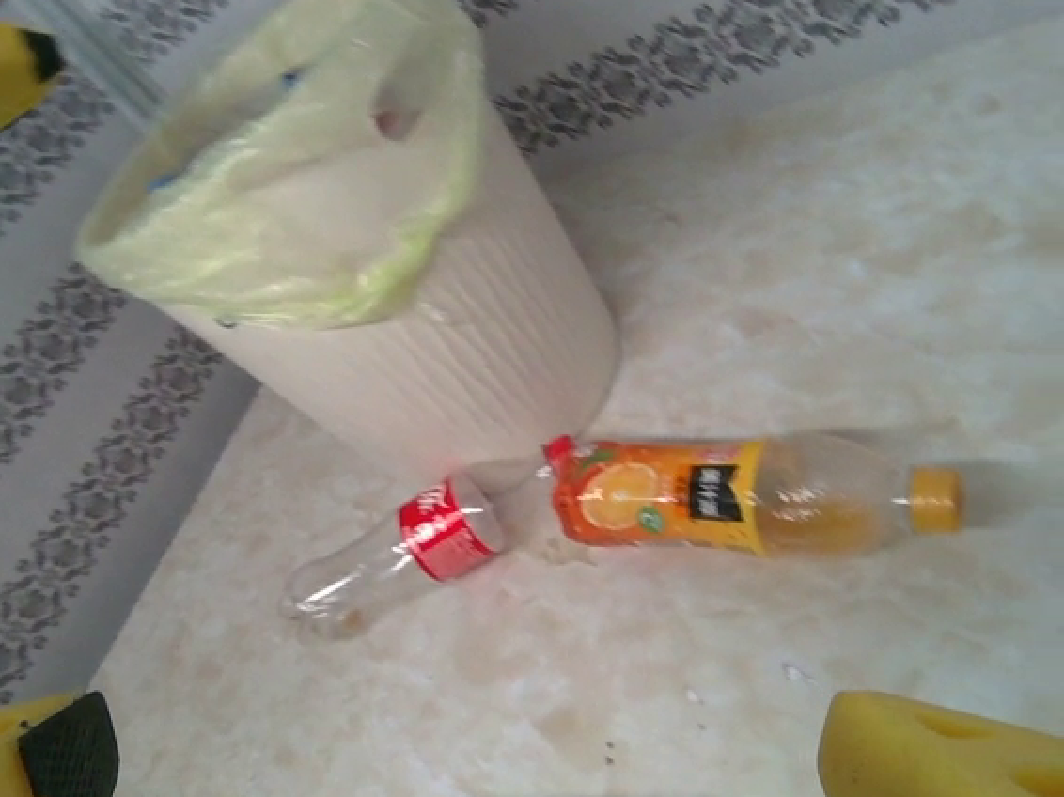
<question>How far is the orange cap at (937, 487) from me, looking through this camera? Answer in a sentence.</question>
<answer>In this image, the depth of the orange cap at (937, 487) is roughly 32.3 cm.</answer>
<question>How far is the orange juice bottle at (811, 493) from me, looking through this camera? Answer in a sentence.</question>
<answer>In this image, the depth of the orange juice bottle at (811, 493) is roughly 35.6 cm.</answer>
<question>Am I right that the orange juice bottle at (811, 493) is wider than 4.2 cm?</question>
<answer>yes</answer>
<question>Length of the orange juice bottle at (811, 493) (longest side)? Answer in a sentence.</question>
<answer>At its longest, the orange juice bottle at (811, 493) measures roughly 20.1 cm.</answer>
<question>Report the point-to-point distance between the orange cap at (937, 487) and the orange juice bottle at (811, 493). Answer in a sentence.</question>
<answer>Between the orange cap at (937, 487) and the orange juice bottle at (811, 493), the distance is 5.2 cm.</answer>
